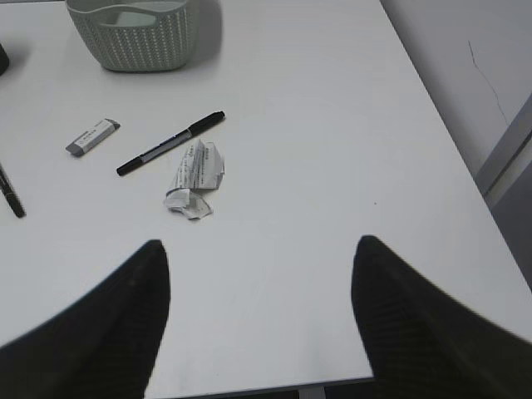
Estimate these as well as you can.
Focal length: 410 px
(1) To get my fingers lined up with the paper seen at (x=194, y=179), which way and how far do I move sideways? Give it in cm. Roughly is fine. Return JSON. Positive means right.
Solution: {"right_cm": -6}
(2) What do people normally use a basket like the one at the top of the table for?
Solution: It is normally used for holding or storing small things.
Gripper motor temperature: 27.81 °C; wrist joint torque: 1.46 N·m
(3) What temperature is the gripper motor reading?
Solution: The gripper motor is reading 27.81 °C.
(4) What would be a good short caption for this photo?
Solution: A gripper over a white table with a few scattered small items and a basket.
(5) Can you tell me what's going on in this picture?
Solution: A white table holds a greyish-green basket, a crumpled pale piece of something like paper, dark pen-like sticks and a small grey item, with two dark, blurry gripper fingers reaching in from the bottom.
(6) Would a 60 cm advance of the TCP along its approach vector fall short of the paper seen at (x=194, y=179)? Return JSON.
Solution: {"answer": false}
